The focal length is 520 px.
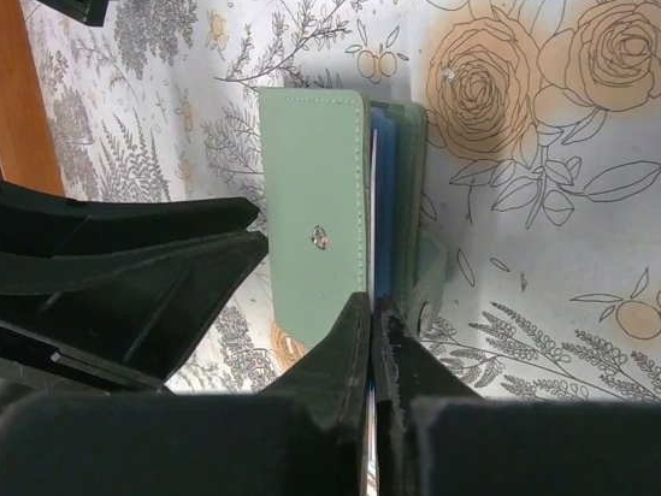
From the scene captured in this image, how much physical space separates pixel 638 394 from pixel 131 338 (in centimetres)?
19.3

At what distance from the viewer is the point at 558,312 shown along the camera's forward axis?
0.481ft

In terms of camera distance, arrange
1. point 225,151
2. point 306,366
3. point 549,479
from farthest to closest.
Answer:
point 225,151
point 306,366
point 549,479

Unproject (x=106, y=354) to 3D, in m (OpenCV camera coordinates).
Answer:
(-0.091, 0.044, 0.223)

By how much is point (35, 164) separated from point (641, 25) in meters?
0.571

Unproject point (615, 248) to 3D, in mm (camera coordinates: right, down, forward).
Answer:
(74, 0, 128)

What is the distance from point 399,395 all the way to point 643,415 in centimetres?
4.7

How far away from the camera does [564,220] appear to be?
13.8 cm

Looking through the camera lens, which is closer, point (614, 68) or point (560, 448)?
point (560, 448)

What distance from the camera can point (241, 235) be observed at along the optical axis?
0.768 feet

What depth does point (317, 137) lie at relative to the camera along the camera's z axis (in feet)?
0.569

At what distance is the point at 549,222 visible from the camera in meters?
0.142

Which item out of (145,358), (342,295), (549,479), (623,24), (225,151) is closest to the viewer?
(549,479)

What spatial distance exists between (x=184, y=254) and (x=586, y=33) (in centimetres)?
17.0

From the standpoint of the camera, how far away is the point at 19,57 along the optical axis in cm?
52.4

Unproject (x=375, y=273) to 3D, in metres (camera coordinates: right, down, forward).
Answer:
(0.014, 0.008, 0.166)

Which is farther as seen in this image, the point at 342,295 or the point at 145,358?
the point at 145,358

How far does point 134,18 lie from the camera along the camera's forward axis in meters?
0.323

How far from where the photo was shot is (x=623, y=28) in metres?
0.114

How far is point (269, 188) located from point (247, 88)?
65mm

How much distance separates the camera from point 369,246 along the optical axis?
164 millimetres

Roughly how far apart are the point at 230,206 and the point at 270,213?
0.054 meters

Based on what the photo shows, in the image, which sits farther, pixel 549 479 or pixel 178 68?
pixel 178 68
